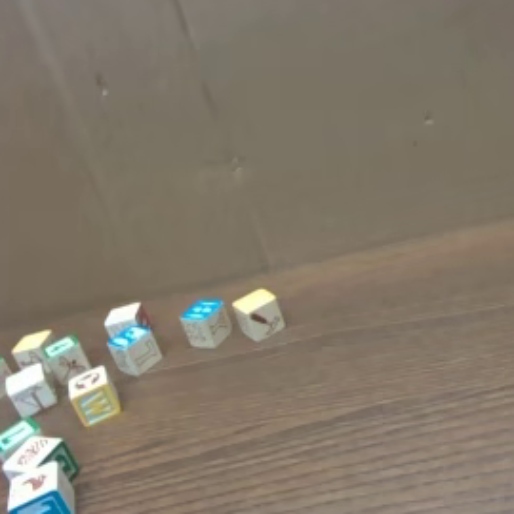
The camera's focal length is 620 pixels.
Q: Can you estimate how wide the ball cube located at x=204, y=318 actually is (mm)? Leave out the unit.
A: 39
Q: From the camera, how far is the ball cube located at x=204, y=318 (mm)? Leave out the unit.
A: 527
